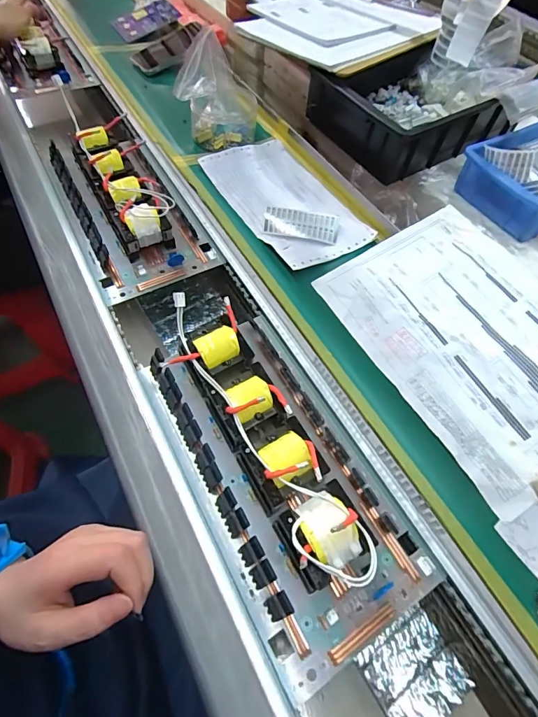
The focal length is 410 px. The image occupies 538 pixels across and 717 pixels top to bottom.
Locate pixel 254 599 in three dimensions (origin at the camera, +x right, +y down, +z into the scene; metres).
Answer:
(-0.011, 0.177, 0.330)

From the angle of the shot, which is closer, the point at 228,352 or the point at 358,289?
the point at 228,352

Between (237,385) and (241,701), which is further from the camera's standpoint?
(237,385)

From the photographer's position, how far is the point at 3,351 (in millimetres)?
1291

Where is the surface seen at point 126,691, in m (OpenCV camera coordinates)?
(-0.129, 0.295, 0.405)

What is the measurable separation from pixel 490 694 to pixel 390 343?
312 mm

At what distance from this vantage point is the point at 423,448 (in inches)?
15.46

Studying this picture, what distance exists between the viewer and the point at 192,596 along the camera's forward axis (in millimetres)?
318

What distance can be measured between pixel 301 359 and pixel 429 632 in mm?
277

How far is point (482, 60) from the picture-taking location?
552mm

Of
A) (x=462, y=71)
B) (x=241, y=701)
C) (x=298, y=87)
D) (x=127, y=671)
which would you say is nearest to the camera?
(x=241, y=701)

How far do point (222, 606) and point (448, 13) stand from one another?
0.658m

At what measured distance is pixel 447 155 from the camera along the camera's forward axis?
22.57 inches

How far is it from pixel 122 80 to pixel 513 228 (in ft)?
2.315

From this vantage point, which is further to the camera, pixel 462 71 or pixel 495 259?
pixel 462 71

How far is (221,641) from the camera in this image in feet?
1.009

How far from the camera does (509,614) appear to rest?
0.332 m

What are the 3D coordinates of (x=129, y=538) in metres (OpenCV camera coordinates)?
(-0.093, 0.117, 0.287)

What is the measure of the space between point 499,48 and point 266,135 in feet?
1.174

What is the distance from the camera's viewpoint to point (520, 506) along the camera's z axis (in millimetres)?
372

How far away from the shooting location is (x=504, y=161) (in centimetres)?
45.1

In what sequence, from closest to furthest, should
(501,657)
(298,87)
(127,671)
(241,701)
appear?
1. (241,701)
2. (501,657)
3. (127,671)
4. (298,87)

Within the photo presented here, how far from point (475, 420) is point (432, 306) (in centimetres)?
12.4
